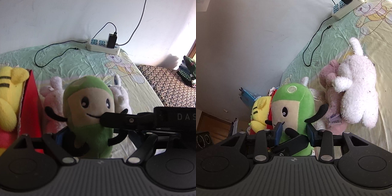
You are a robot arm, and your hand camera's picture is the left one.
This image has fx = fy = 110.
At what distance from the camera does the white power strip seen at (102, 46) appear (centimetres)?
50.2 cm
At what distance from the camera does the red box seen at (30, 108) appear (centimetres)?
16.9 cm
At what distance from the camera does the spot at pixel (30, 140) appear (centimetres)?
7.7 cm
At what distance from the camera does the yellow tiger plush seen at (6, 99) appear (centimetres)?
11.0 cm
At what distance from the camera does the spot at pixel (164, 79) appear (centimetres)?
73.0 cm
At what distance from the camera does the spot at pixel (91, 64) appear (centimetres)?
44.3 cm
